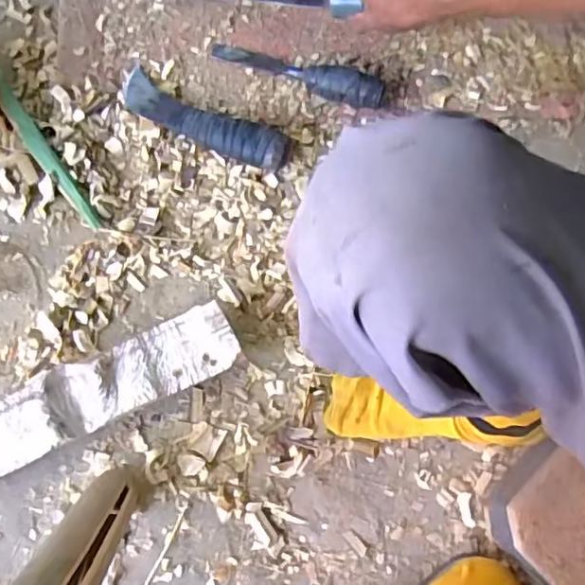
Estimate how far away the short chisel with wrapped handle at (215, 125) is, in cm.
64.8
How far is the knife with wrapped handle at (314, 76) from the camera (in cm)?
67.2
